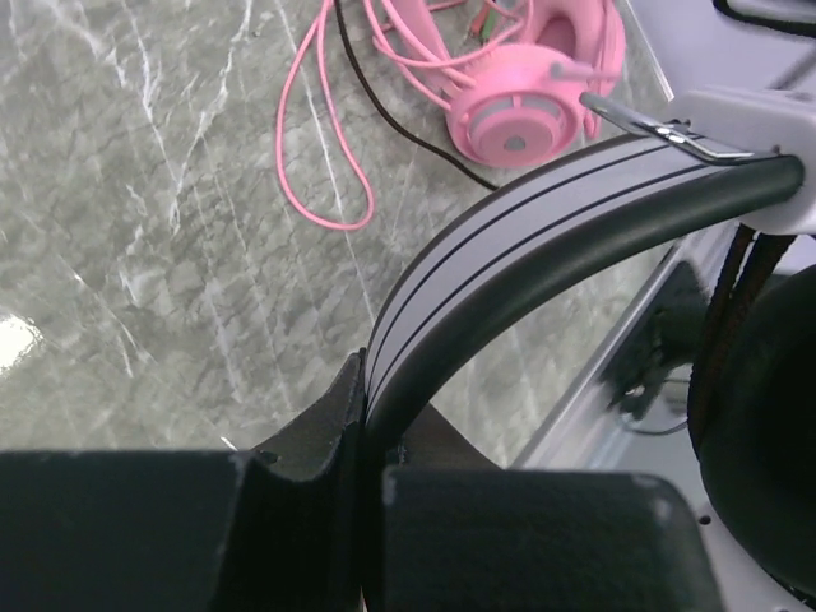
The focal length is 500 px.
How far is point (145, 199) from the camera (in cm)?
29.3
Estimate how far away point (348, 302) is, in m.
0.36
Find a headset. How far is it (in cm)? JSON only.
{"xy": [508, 96], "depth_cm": 34.1}
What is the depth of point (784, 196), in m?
0.07
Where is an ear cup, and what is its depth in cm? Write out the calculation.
Position in the image: (517, 120)
Endpoints: (515, 45), (515, 166)
Span in pixels = 166 − 45 = 121 px
True span ≈ 8.7 cm
Distance from the camera = focal length × true span ÷ span in pixels = 500 × 8.7 ÷ 121 = 36.0 cm
